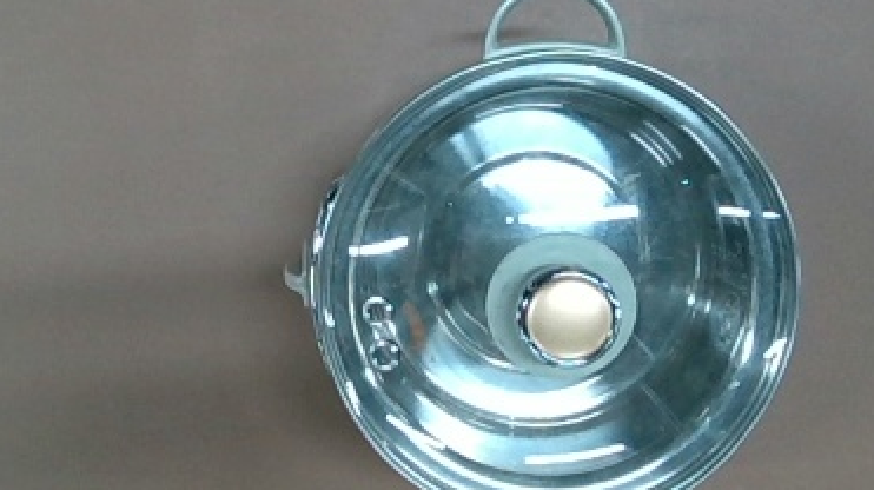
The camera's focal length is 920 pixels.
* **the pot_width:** 9.8in
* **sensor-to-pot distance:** 16.4in
